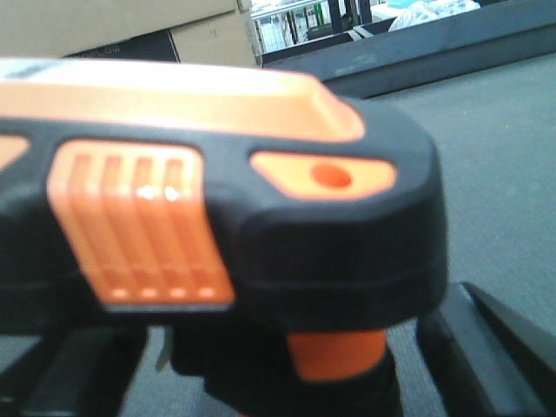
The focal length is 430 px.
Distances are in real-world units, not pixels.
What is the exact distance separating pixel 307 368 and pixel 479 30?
2.122 feet

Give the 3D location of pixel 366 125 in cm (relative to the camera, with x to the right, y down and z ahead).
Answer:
(1.4, -1.1, 7.1)

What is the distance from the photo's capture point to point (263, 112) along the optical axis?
0.064m

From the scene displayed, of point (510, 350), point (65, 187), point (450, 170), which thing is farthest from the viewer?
point (450, 170)

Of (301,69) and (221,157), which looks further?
(301,69)

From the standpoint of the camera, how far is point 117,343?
0.294 feet

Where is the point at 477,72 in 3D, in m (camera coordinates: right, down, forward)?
(0.285, -0.177, 0.631)

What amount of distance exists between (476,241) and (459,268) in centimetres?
3.1

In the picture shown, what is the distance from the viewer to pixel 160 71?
0.070m

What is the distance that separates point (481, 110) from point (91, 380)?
1.701 feet

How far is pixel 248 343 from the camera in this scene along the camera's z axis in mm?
85

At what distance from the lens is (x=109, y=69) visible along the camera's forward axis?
73mm

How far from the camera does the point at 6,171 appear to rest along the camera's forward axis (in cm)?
5.4

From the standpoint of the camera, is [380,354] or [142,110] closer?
[142,110]

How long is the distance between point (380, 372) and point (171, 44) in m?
0.652

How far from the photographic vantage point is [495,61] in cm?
62.8

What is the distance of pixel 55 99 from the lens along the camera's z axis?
63 millimetres

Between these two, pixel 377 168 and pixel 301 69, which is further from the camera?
pixel 301 69

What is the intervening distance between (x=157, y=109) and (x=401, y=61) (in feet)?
2.047

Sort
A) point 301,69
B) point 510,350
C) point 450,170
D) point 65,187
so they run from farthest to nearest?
point 301,69
point 450,170
point 510,350
point 65,187

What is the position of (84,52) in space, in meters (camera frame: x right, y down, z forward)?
(-0.295, -0.214, 0.651)

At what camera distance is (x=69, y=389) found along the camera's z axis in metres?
0.075

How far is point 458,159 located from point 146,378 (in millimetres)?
324
